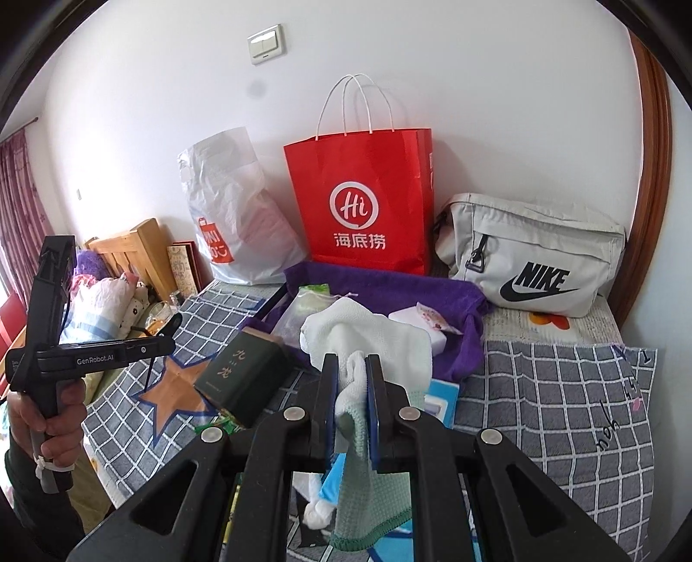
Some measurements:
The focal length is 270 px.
> What's the length of the vector from the spot at pixel (x=413, y=135) to the spot at pixel (x=140, y=397)? Measure in inches.
~24.1 inches.
> Check which of the spot at pixel (x=326, y=439) and the spot at pixel (x=140, y=397) is farther from the camera.
The spot at pixel (x=140, y=397).
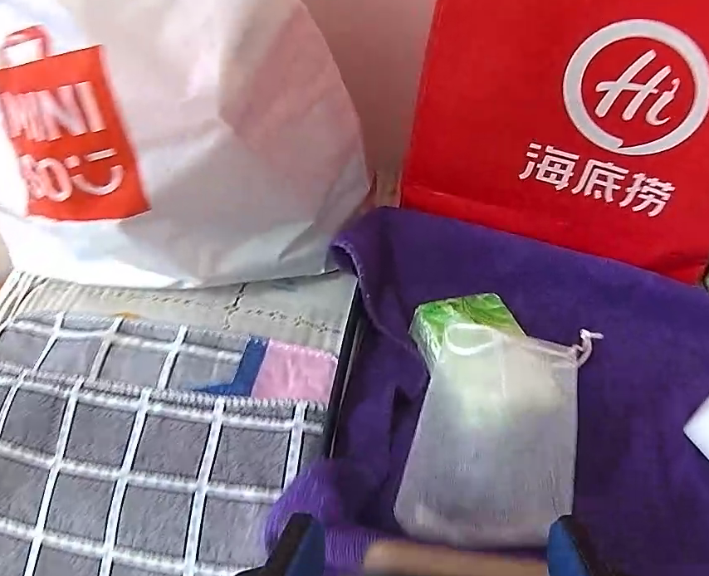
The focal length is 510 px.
> What's the length of the vector from the spot at pixel (x=611, y=116) to the spot at pixel (x=476, y=476)? Measure in inches.
~8.1 inches.
> Check which of the spot at pixel (x=645, y=360) and the spot at pixel (x=124, y=211) is farther from the camera.
The spot at pixel (x=645, y=360).
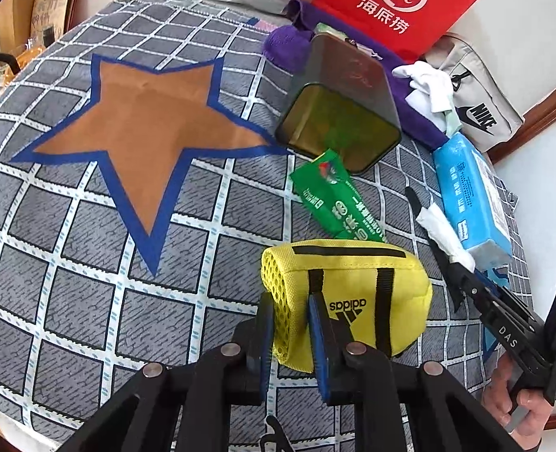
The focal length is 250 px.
> What's the length of the vector from the spot at pixel (x=441, y=241) to the spot at pixel (x=228, y=291)? Measure in inches.
~7.9 inches.
> Check which of the spot at pixel (x=82, y=269) and the spot at pixel (x=346, y=98) is farther from the camera.
The spot at pixel (x=346, y=98).
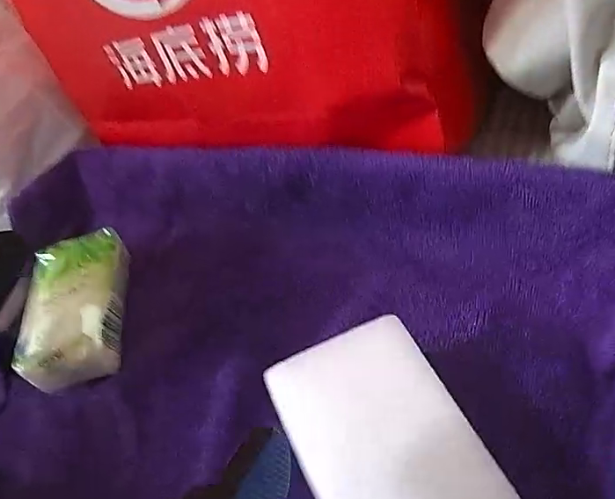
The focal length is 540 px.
> What's the length of the vector from the spot at pixel (x=589, y=198) to the spot at pixel (x=450, y=312)? Measure in inches.
~2.7 inches.
